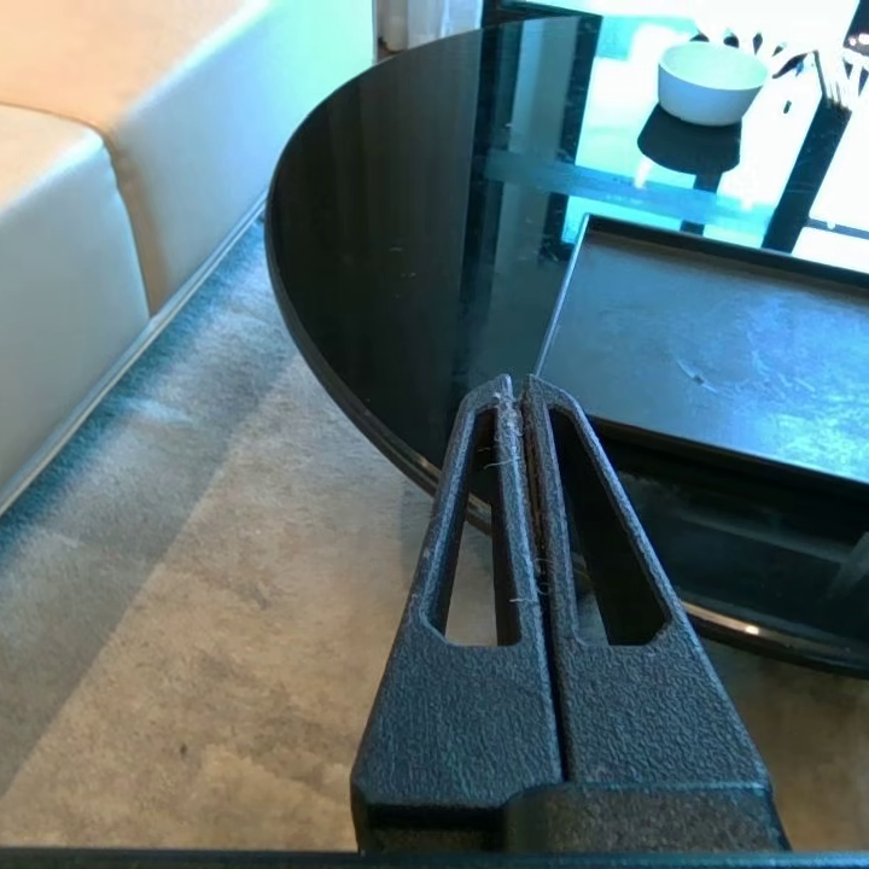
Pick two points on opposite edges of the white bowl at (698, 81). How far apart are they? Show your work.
Actual size ≈ 10.2 cm
Opposite edges: (659, 75), (757, 92)
Apparent size = √((757 - 659)² + (92 - 75)²) = 99 px
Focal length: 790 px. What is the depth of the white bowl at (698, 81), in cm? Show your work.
Distance from the camera = focal length · actual size / apparent size = 790 · 10.2 / 99 = 81.4 cm
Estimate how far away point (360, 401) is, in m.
0.516
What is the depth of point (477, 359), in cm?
55.5
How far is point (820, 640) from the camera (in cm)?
40.9
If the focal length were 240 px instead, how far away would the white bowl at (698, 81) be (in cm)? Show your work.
Distance from the camera = focal length · actual size / apparent size = 240 · 10.2 / 99 = 24.7 cm
